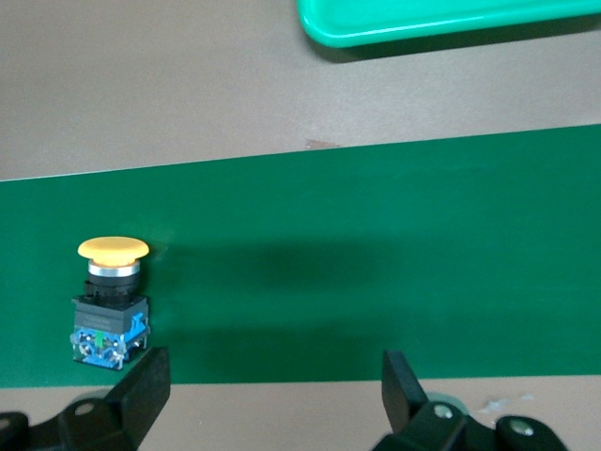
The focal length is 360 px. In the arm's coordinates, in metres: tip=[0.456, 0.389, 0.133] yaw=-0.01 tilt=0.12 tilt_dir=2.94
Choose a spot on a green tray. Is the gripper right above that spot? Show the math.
Green tray: pixel (334, 23)
Spot straight below the gripper: (297, 310)
Gap right in the image ≈ 0.023 m
Gap up in the image ≈ 0.200 m
Image right, in the arm's axes = (cos(yaw), sin(yaw)) = (cos(-0.01), sin(-0.01)) = (1.000, -0.010)
Image up, in the arm's axes = (-sin(yaw), cos(yaw)) = (0.010, 1.000)
Move = gap right × image right + gap up × image up = 0.023 × (1.000, -0.010) + 0.200 × (0.010, 1.000) = (0.025, 0.200) m
Goal = tip + move = (0.456, 0.389) + (0.025, 0.200) = (0.481, 0.589) m
Length of the move = √(0.025² + 0.200²) = 0.202 m
Lined up (within 0.02 m)? 0.202 ≥ 0.02, so no
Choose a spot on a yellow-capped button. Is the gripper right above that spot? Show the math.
Yellow-capped button: pixel (107, 251)
Spot straight below the gripper: (297, 310)
Gap right in the image ≈ -0.110 m
Gap up in the image ≈ 0.041 m
Image right, in the arm's axes = (cos(yaw), sin(yaw)) = (cos(-0.01), sin(-0.01)) = (1.000, -0.010)
Image up, in the arm's axes = (-sin(yaw), cos(yaw)) = (0.010, 1.000)
Move = gap right × image right + gap up × image up = -0.110 × (1.000, -0.010) + 0.041 × (0.010, 1.000) = (-0.110, 0.042) m
Goal = tip + move = (0.456, 0.389) + (-0.110, 0.042) = (0.346, 0.431) m
Length of the move = √((-0.110)² + 0.042²) = 0.118 m
Lined up (within 0.02 m)? 0.118 ≥ 0.02, so no
